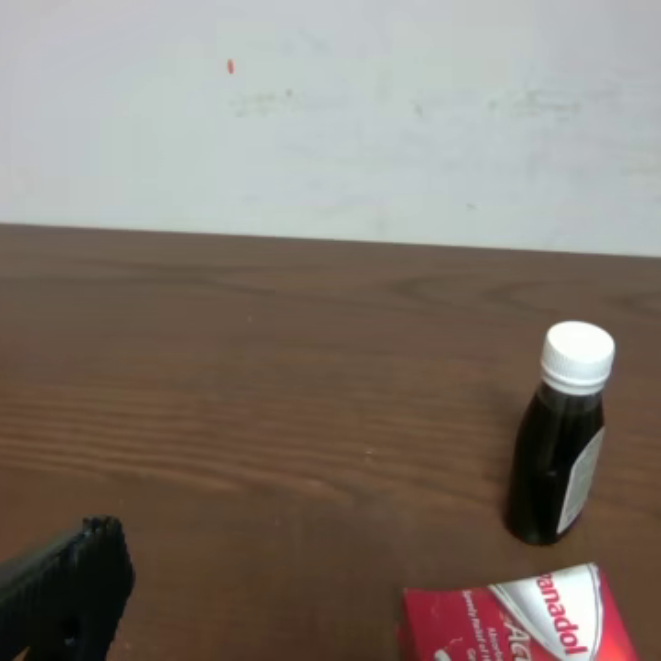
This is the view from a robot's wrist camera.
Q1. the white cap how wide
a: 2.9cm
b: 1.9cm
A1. a

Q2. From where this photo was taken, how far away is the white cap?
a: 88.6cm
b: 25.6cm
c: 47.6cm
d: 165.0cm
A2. b

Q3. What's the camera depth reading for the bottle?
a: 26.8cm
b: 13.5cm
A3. a

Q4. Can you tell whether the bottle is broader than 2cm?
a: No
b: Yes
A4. b

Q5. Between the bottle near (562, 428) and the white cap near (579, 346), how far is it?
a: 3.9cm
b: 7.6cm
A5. a

